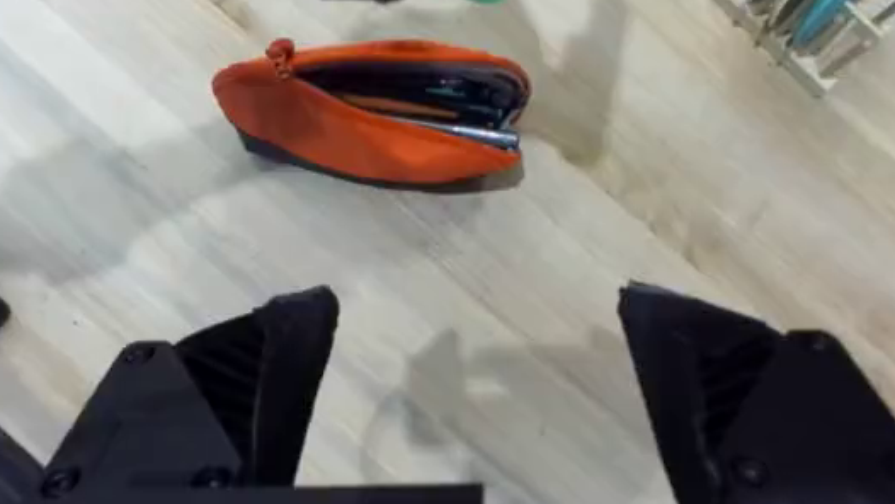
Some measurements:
The real-world width of the orange pencil pouch at [347, 109] is close to 9.9 centimetres.
The longest measurement of the orange pencil pouch at [347, 109] is around 22.0 centimetres.
